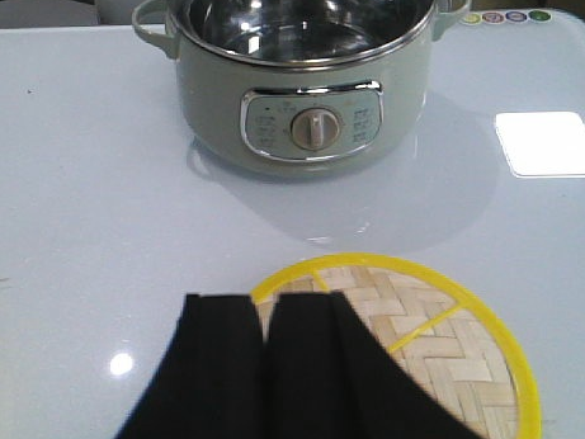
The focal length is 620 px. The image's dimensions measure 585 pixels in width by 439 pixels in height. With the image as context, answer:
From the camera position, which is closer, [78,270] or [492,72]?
[78,270]

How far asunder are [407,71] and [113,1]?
47.3 cm

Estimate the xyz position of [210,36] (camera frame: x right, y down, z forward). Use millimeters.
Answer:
(-74, -165, 551)

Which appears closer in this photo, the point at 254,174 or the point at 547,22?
the point at 254,174

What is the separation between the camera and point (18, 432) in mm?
435

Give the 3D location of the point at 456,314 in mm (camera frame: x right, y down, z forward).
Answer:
(119, 68, 473)

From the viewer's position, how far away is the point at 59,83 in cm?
69.5

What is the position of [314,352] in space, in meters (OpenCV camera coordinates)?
(0.003, 0.020, 0.099)

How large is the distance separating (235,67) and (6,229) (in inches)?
10.09

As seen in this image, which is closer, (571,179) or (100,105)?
(571,179)

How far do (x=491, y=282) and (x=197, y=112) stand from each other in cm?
28.8

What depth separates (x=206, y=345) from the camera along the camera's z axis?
0.10 meters

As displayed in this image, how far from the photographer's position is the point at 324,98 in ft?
1.62

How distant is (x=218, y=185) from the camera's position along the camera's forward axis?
591 mm

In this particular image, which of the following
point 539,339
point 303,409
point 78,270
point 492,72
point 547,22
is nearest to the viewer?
point 303,409

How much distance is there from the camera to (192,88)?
53.8 cm

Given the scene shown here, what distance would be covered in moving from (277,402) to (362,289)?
0.40 meters

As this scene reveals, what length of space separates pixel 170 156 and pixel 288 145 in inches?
5.95

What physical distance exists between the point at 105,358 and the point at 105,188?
0.18 meters

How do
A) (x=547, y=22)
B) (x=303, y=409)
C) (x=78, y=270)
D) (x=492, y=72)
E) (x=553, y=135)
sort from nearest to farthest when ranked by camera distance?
(x=303, y=409)
(x=78, y=270)
(x=553, y=135)
(x=492, y=72)
(x=547, y=22)

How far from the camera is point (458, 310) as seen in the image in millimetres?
475

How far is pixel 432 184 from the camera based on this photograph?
1.948 feet

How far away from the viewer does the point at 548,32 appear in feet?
2.48
